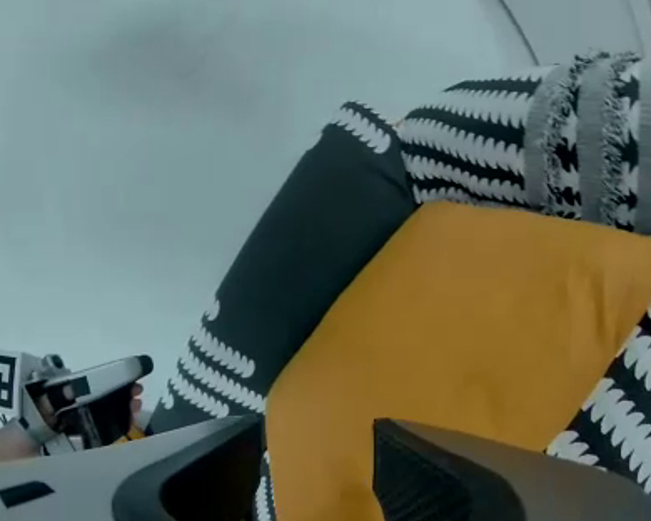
pixel <272, 111> depth estimate:
0.477 m
3D dist pixel <366, 82> to pixel <279, 331>:
0.559 m
pixel <186, 216> distance from lens:
0.485 m
depth of pixel <341, 121>:
0.453 m
pixel <279, 212>–pixel <231, 199> distance:
0.118 m
distance from camera to pixel <366, 82>:
0.506 m
